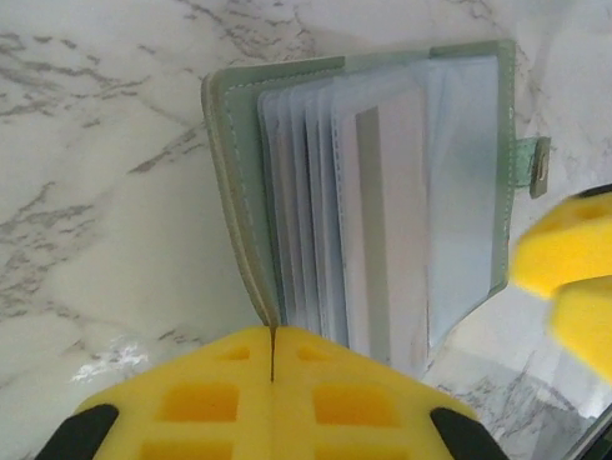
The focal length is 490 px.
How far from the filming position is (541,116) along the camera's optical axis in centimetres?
23.5

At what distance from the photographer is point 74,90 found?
83 mm

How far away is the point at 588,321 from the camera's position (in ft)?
0.42

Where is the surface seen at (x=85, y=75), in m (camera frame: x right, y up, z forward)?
(-0.040, 0.028, 0.084)

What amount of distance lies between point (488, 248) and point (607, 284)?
0.08m

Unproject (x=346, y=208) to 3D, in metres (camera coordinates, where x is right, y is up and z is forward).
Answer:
(0.009, 0.005, 0.107)

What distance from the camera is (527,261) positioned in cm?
16.4

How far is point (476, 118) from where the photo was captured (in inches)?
7.18

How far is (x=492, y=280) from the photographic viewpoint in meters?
0.21

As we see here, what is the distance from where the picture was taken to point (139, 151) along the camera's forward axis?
0.09 meters

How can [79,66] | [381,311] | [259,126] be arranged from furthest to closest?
1. [381,311]
2. [259,126]
3. [79,66]

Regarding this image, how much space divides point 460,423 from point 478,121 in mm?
144

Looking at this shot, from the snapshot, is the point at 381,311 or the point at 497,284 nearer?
the point at 381,311

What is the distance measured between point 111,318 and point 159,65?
0.05 metres

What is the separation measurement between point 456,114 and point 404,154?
56mm

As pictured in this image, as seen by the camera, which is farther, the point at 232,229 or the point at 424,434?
the point at 232,229

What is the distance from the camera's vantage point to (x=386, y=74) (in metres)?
0.12

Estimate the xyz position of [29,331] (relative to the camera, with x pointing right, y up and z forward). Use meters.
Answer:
(-0.050, -0.018, 0.085)

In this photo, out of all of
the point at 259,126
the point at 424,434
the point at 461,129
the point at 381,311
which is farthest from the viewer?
the point at 461,129

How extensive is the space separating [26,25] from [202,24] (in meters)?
0.04

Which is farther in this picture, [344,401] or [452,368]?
[452,368]

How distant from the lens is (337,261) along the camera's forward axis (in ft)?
0.36

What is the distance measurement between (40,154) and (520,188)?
0.20 meters
